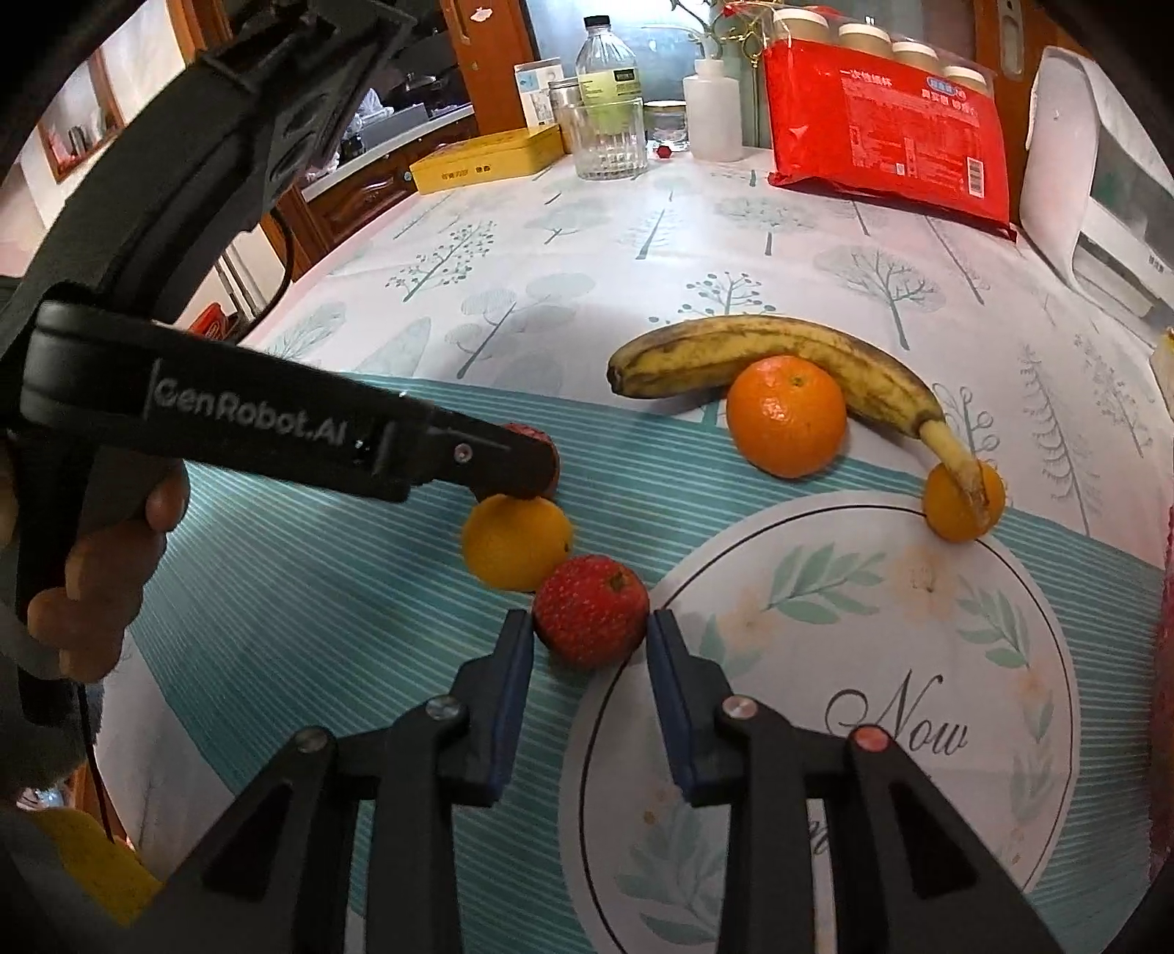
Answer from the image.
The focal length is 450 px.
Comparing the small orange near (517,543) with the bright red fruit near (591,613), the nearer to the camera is the bright red fruit.
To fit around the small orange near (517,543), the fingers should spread 3.7 cm.
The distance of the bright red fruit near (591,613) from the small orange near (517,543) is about 3.6 cm.
